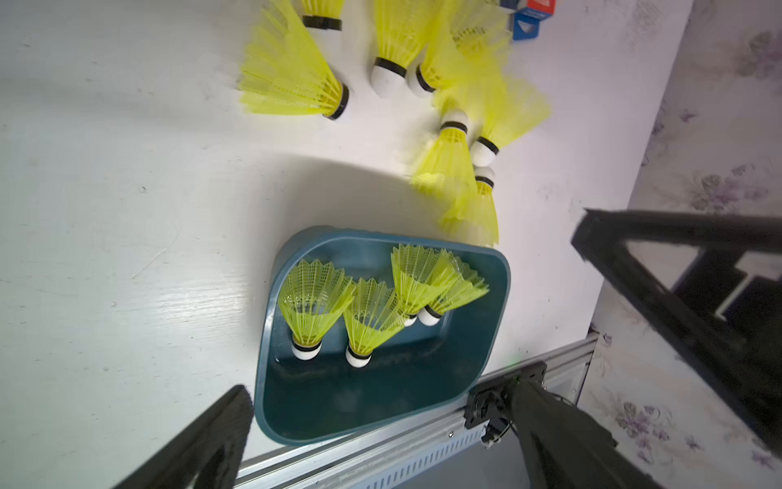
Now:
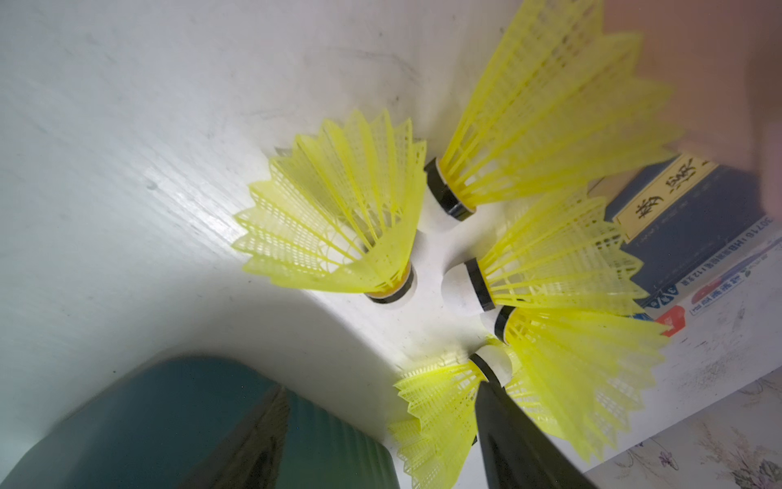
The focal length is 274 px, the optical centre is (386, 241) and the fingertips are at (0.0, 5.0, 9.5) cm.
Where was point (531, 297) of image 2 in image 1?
[413, 41]
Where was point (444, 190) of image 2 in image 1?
[317, 19]
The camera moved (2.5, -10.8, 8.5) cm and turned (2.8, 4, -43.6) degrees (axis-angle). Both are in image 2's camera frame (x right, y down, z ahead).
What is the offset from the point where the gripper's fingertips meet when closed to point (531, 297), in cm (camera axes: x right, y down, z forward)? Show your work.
In image 1: (413, 41)
Lens distortion: small, but non-square pixels can throw off triangulation
Estimated depth ~ 12.7 cm
Right of the camera ~ 6.7 cm
Down from the camera ~ 2.4 cm
Offset = (right, down, depth) - fingertips = (6.7, 2.4, 12.7) - (0.0, 5.0, 9.5) = (6.7, -2.6, 3.2) cm
If I closed now, would that point be between the fingertips? no
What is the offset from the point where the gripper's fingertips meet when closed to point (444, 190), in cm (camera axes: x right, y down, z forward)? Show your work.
In image 1: (317, 19)
Lens distortion: small, but non-square pixels can throw off triangulation
Estimated depth ~ 9.9 cm
Right of the camera = (x - centre x) * depth / focal length = (444 - 386) * 9.9 / 274 = 2.1 cm
Down from the camera = (y - centre y) * depth / focal length = (190 - 241) * 9.9 / 274 = -1.8 cm
Offset = (right, down, depth) - fingertips = (2.1, -1.8, 9.9) - (0.0, 5.0, 9.5) = (2.1, -6.8, 0.4) cm
If I closed now, would that point be between the fingertips? no
